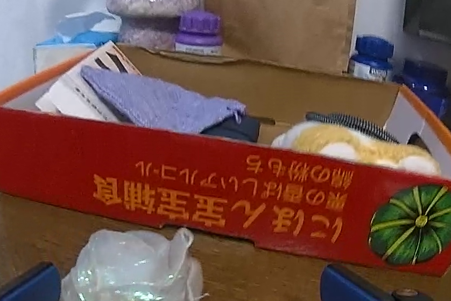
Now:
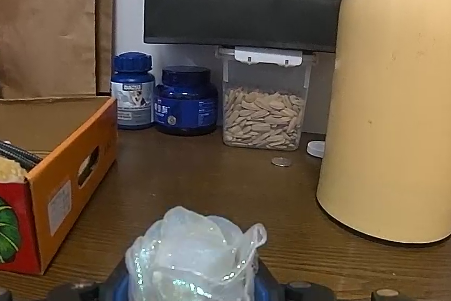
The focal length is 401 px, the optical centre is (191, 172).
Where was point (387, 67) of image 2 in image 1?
out of view
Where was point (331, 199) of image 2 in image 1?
out of view
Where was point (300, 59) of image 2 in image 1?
out of view
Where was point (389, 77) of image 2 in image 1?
out of view
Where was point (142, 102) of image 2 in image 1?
hidden
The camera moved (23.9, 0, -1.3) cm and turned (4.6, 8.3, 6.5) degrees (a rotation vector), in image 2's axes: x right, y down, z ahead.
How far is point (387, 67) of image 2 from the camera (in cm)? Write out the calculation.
In image 1: out of view, so can't triangulate
Estimated depth ~ 25.6 cm
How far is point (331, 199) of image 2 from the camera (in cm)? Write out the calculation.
In image 1: out of view, so can't triangulate
Estimated depth ~ 32.7 cm
